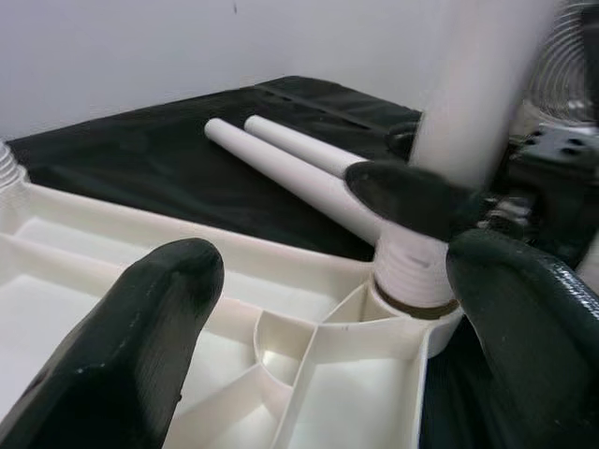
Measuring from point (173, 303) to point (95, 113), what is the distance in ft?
1.514

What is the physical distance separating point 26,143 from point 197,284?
43.9 centimetres

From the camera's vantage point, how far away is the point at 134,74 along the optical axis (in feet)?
1.530

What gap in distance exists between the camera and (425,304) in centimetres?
20.7

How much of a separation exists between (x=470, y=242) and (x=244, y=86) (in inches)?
22.50

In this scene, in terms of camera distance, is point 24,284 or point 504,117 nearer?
point 504,117

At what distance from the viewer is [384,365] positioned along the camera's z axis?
211mm

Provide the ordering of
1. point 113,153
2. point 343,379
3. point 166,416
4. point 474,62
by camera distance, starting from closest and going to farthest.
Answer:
point 166,416
point 474,62
point 343,379
point 113,153

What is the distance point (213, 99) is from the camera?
571mm

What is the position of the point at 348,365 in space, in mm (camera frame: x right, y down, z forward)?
(28, 81, 211)

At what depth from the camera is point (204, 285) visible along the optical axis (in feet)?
0.287

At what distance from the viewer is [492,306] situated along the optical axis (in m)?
0.081

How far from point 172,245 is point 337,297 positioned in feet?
0.584

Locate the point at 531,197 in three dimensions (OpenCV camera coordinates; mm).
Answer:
(92, -9, 148)

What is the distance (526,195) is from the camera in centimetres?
14.8

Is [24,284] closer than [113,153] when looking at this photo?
Yes

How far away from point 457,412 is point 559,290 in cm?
16.4

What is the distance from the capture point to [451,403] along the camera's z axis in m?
0.202

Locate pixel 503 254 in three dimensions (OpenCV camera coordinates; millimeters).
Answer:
(43, 7, 79)

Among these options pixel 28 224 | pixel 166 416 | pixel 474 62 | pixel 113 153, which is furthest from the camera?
pixel 113 153

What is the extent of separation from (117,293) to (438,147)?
0.150m

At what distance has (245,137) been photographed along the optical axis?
15.93 inches

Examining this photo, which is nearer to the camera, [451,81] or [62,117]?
[451,81]
